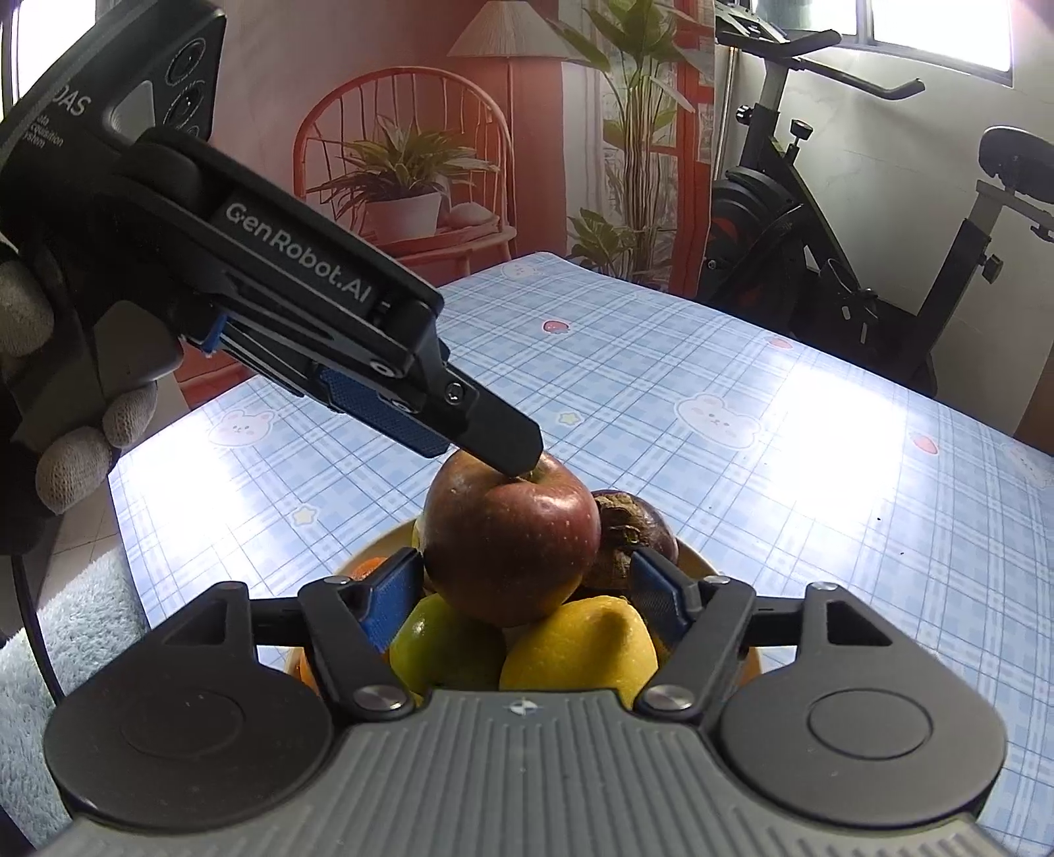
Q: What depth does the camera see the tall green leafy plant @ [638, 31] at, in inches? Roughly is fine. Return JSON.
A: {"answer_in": 29}
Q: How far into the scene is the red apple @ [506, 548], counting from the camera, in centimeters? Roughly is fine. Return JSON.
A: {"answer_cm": 12}
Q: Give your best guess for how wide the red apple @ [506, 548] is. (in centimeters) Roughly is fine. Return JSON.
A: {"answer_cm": 5}
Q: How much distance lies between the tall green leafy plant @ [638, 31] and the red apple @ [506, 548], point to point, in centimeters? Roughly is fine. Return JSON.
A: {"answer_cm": 108}
